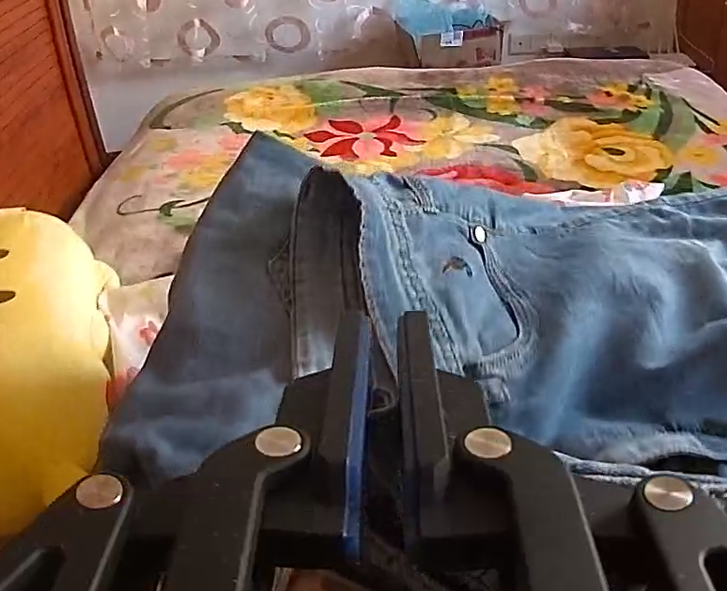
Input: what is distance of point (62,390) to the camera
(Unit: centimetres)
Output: 46.1 cm.
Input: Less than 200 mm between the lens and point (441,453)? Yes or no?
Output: Yes.
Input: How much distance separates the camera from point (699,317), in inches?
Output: 12.2 in.
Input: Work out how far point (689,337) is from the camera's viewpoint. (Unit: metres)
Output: 0.296 m.
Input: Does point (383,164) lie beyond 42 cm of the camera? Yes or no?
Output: Yes.
